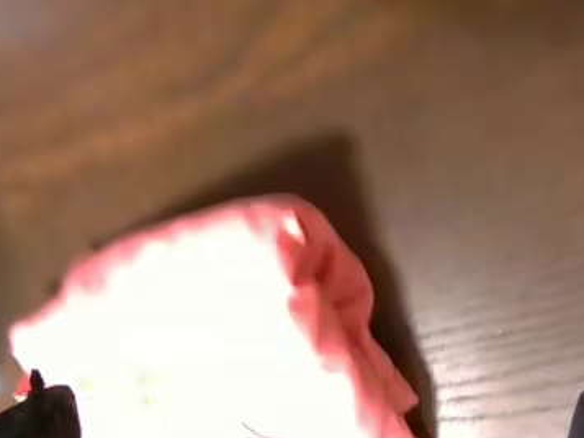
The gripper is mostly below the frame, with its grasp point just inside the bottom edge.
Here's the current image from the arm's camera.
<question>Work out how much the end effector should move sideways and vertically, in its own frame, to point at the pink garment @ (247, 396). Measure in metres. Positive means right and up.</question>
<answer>[-0.028, -0.061]</answer>
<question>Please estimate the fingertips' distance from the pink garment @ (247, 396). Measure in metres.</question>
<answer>0.104</answer>
